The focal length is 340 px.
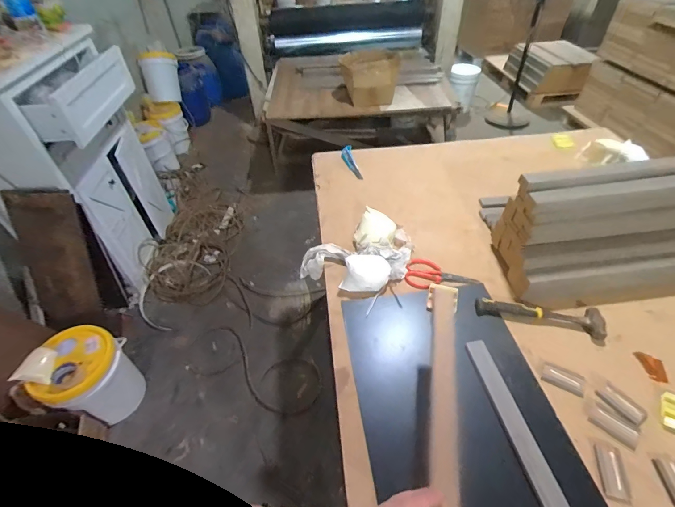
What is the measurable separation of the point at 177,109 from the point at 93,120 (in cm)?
89.0

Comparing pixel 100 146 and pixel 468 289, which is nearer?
pixel 468 289

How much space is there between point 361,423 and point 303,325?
1167mm

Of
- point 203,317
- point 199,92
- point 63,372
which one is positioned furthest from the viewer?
point 199,92

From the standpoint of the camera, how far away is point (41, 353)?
128.9 cm

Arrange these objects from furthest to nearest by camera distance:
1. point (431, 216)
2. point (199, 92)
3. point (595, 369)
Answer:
point (199, 92) → point (431, 216) → point (595, 369)

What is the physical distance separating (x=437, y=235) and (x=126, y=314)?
70.19 inches

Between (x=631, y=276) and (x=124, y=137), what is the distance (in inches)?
78.07

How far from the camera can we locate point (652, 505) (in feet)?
1.84

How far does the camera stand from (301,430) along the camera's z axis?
4.751ft

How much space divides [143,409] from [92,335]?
429mm

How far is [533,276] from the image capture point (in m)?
0.80

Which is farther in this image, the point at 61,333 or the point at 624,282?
the point at 61,333

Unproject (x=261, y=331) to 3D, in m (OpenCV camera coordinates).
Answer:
(-0.407, 0.419, 1.822)

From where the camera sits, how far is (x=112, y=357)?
129.6 centimetres

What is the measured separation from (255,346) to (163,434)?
21.14 inches

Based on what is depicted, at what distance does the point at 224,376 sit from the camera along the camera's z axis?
66.72 inches

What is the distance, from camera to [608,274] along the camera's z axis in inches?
32.08

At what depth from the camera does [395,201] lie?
1.13 metres

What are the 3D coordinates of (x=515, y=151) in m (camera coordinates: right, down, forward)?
(0.688, -0.393, 1.318)

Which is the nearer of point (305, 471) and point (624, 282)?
point (624, 282)

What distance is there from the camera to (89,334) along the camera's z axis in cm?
134.6

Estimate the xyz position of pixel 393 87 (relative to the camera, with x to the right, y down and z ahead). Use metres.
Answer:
(0.341, -1.017, 2.090)
